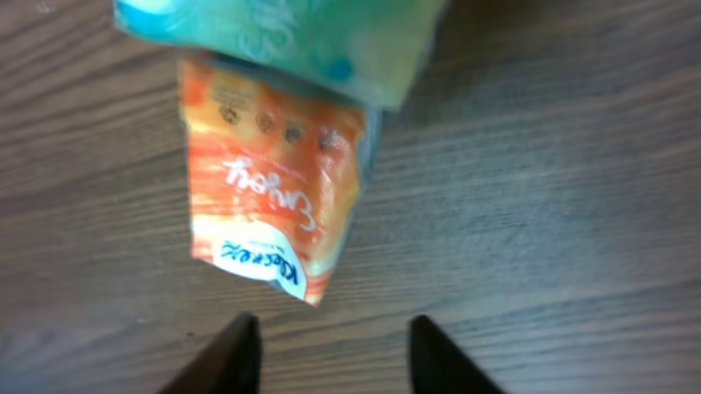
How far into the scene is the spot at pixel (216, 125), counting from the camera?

10.3 cm

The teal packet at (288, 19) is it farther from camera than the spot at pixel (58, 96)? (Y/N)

N

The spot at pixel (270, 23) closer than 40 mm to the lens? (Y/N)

N

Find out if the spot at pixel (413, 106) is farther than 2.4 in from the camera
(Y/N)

Y

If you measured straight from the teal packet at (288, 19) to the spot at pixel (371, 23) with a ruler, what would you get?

1.8 cm

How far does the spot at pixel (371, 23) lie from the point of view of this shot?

8.1 cm

